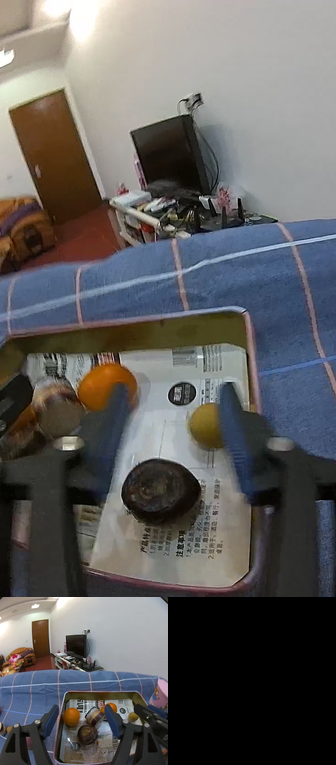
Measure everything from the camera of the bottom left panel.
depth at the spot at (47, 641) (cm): 343
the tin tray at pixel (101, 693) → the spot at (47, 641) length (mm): 4319
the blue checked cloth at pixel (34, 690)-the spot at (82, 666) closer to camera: blue checked cloth at pixel (34, 690)
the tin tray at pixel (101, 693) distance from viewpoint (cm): 19
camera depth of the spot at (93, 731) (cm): 12
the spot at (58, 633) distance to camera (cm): 243
